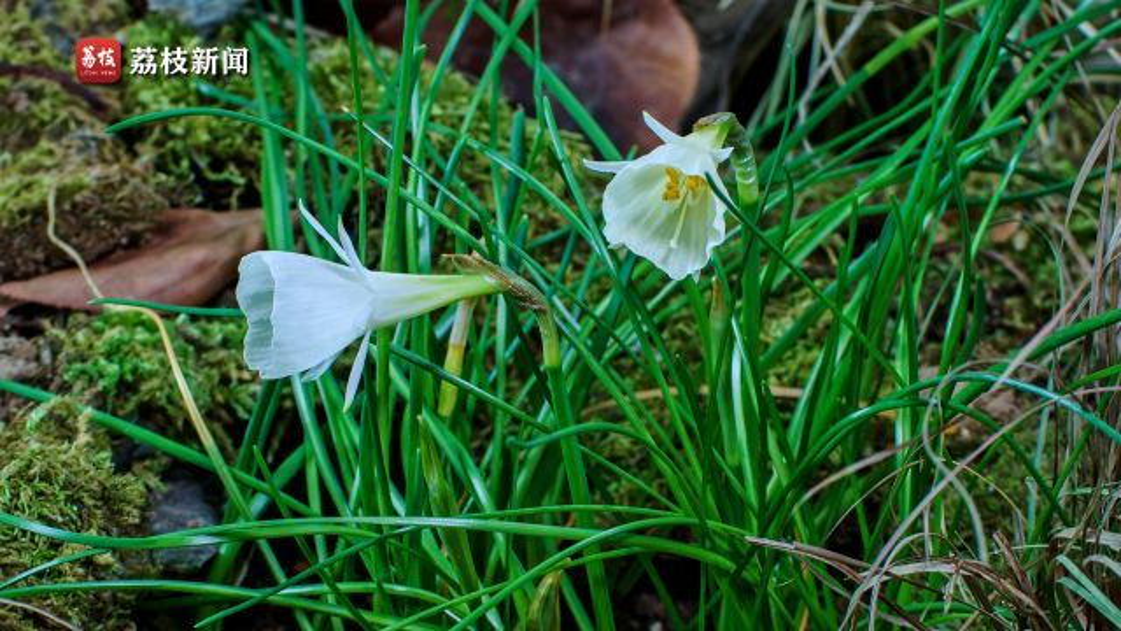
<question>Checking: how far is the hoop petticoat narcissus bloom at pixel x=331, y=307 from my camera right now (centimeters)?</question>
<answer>26.2 cm</answer>
